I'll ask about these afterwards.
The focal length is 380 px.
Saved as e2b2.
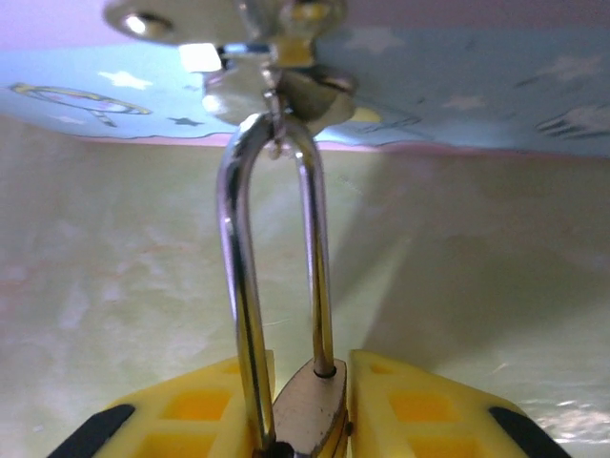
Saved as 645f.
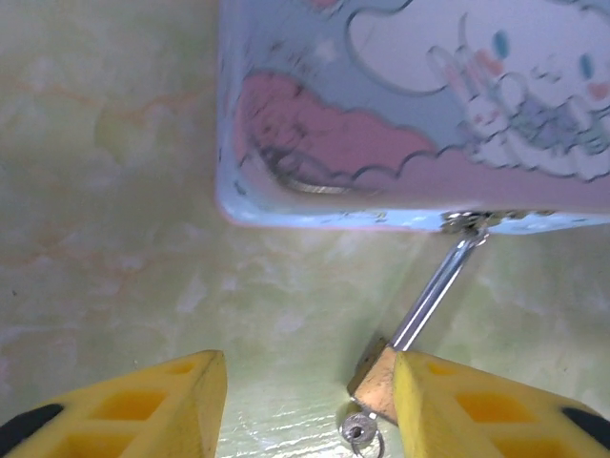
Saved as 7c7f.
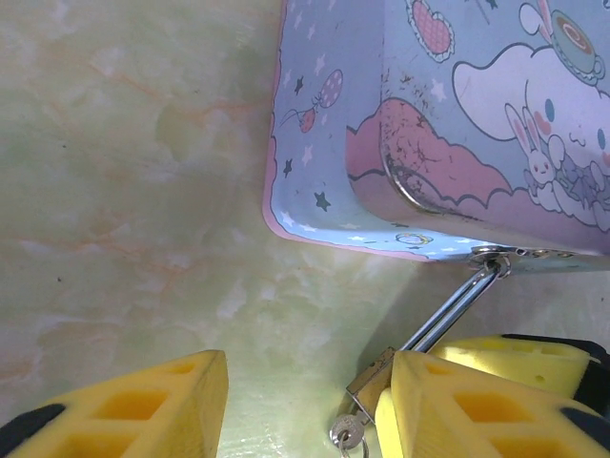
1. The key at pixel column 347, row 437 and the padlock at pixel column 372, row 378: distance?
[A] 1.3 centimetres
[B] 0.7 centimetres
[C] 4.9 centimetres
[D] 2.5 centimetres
[D]
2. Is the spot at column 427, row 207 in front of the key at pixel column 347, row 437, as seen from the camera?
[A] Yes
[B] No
[A]
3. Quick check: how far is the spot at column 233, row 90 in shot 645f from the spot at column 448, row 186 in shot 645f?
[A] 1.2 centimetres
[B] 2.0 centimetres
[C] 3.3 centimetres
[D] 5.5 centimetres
[D]
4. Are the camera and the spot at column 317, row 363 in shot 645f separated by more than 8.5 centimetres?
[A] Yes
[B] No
[A]
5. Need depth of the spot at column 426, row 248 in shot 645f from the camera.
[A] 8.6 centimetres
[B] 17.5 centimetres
[B]
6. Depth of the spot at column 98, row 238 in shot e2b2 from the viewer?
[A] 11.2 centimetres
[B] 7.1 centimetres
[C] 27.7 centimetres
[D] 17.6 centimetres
[A]
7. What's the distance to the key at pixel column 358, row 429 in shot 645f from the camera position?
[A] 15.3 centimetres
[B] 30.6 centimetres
[A]
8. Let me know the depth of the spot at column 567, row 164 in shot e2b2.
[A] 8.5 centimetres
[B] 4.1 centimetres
[A]
